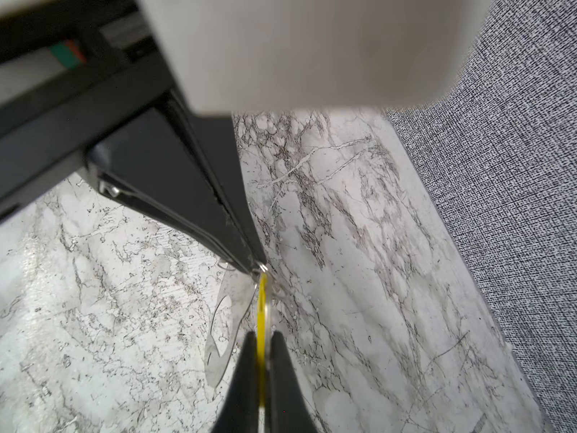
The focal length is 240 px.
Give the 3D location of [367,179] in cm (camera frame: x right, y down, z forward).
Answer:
(15.1, -6.9, 48.9)

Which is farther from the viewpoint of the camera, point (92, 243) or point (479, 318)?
point (479, 318)

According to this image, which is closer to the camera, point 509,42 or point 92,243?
point 92,243

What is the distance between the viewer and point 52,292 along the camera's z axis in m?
0.231

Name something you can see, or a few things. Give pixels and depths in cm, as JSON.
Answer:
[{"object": "yellow tag", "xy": [262, 307], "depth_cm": 9.0}]

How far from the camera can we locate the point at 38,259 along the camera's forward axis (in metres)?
0.235

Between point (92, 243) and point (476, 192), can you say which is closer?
point (92, 243)

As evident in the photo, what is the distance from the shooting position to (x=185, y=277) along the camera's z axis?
0.291 metres

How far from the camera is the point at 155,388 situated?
0.244m

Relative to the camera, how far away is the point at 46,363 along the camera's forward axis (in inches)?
8.42

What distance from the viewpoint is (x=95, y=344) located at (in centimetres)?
23.4

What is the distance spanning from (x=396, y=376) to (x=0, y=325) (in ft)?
1.533

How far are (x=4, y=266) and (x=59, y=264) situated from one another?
0.046 metres

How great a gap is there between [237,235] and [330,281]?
301 millimetres

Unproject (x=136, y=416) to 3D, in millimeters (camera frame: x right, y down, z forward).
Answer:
(-150, 183, 231)

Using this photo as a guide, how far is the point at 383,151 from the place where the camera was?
544 mm

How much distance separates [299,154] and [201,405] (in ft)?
1.194

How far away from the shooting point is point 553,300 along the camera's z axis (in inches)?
18.13
